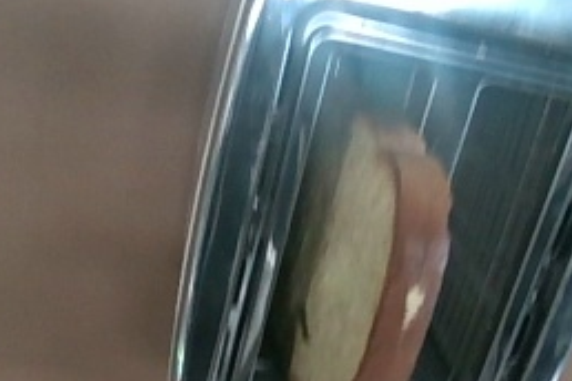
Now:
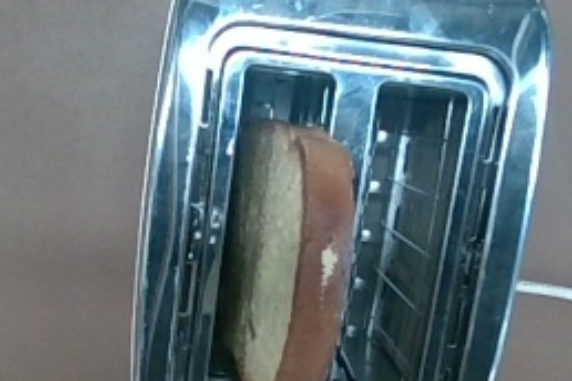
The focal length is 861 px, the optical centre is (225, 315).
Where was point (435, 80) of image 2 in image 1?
[548, 86]
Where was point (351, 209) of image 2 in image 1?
[443, 240]
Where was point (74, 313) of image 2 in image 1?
[92, 239]
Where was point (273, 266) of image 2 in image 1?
[342, 279]
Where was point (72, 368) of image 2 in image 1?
[86, 295]
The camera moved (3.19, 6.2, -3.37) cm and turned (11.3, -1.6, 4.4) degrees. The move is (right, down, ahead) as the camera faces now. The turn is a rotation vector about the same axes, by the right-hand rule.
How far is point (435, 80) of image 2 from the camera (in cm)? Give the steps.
Match in image 1: (548, 86)
Lens distortion: small
With the camera's turn undone = (548, 86) rotated by (-11.3, 1.6, -4.4) degrees = (552, 235)
Disparity in y = 235 - 80 = 155 px
Pixels from centre = 235 - 315 = -80 px
Depth = (focal length * move down - pixels from centre * move ahead) / disparity = (861 * 6.2 - (-80) * (-3.37)) / 155 = (5338.2 - 269.6) / 155 = 5068.6 / 155 = 32.7 cm
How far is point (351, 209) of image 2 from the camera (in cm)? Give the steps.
Match in image 1: (443, 240)
Lens distortion: small
With the camera's turn undone = (443, 240) rotated by (-11.3, 1.6, -4.4) degrees = (469, 393)
Disparity in y = 393 - 209 = 184 px
Pixels from centre = 393 - 315 = 78 px
Depth = (focal length * move down - pixels from centre * move ahead) / disparity = (861 * 6.2 - 78 * (-3.37)) / 184 = (5338.2 - (-262.86)) / 184 = 5601.06 / 184 = 30.4 cm
